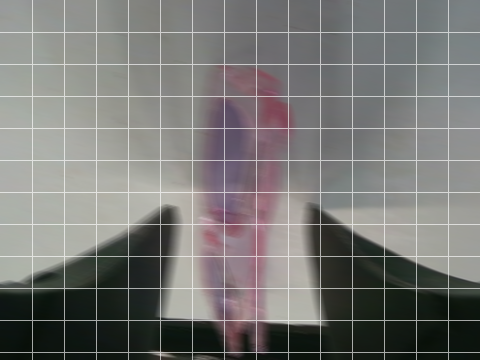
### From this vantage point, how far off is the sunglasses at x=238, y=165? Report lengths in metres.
0.150 metres.

